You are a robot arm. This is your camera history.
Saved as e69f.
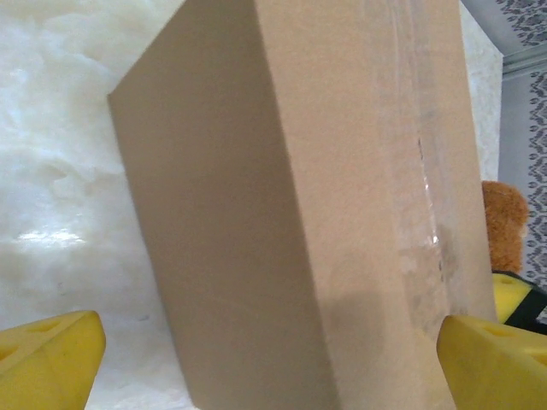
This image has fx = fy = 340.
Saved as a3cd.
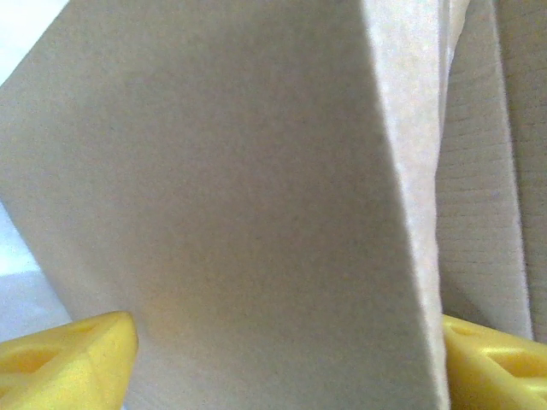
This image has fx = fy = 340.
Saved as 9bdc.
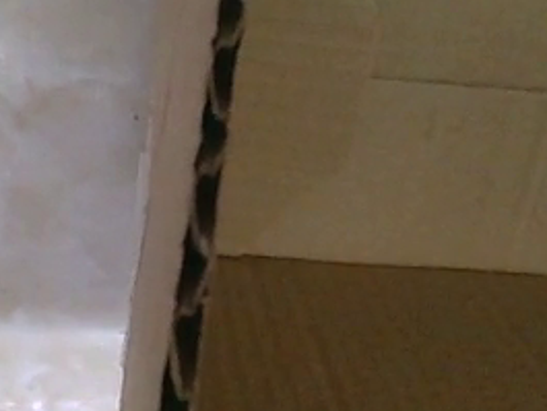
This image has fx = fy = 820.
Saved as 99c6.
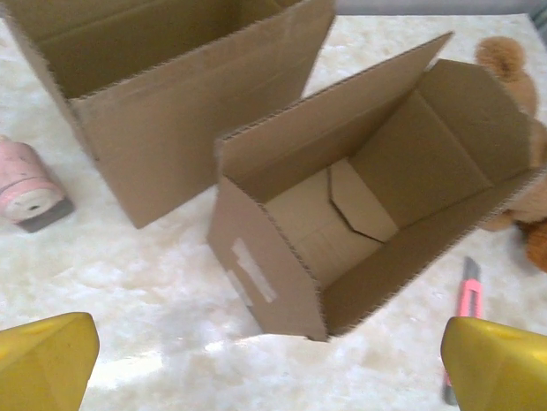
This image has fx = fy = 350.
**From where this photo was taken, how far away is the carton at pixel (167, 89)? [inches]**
About 9 in.

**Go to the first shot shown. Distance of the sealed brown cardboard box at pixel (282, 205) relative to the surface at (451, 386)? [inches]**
About 3 in.

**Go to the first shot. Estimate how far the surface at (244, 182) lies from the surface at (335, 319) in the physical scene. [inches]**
About 2 in.

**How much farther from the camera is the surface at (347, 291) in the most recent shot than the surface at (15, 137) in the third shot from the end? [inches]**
8 in.

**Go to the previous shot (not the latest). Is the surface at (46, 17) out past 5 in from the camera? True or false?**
True.

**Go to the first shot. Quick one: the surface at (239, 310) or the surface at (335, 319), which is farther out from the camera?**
The surface at (239, 310).

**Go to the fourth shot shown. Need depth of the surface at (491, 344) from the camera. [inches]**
About 3 in.

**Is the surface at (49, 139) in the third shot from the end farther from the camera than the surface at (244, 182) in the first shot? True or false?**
False.

